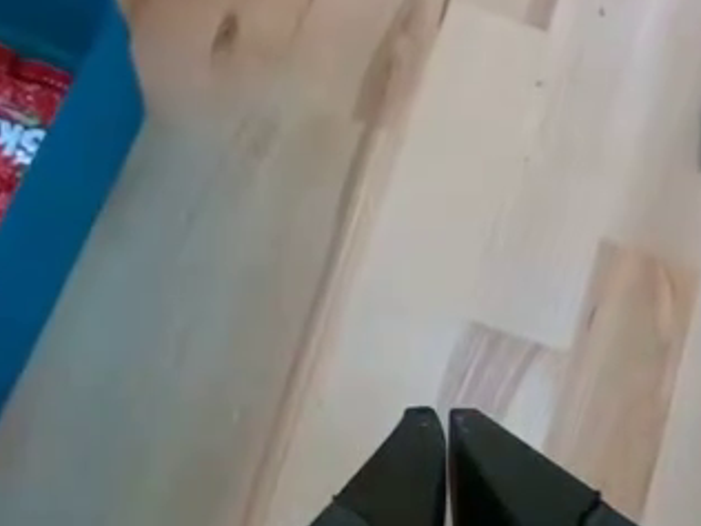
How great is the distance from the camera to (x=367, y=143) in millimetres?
295

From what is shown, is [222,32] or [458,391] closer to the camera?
[458,391]

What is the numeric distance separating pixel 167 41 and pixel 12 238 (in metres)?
0.12

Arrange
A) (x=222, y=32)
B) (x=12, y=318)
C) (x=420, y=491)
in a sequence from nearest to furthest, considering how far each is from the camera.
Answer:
1. (x=420, y=491)
2. (x=12, y=318)
3. (x=222, y=32)

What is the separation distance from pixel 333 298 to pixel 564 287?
0.09 m

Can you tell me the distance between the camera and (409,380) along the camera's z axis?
272 mm

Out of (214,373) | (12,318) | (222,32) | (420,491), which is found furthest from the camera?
(222,32)

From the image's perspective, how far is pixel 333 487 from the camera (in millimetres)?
263

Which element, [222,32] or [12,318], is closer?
[12,318]

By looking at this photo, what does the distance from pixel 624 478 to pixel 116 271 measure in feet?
0.69

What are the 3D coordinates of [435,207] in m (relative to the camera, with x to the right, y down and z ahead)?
(0.034, -0.022, 0.288)

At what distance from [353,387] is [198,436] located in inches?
2.40

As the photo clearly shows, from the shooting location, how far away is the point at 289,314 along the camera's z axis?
0.915ft

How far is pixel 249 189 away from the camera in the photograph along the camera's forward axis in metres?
0.29

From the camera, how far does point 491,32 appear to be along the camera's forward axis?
30.5cm

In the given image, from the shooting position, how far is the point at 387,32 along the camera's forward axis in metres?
0.31

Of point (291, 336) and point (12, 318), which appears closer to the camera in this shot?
point (12, 318)

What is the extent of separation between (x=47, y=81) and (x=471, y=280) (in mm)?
183

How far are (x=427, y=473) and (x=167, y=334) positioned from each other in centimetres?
21.3

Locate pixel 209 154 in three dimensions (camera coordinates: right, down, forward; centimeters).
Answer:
(-5.6, -4.3, 29.5)

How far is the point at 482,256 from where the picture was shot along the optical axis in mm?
283

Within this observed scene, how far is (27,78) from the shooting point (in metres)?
0.29

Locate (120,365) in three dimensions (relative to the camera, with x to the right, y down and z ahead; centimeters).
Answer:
(-8.7, 3.9, 27.5)
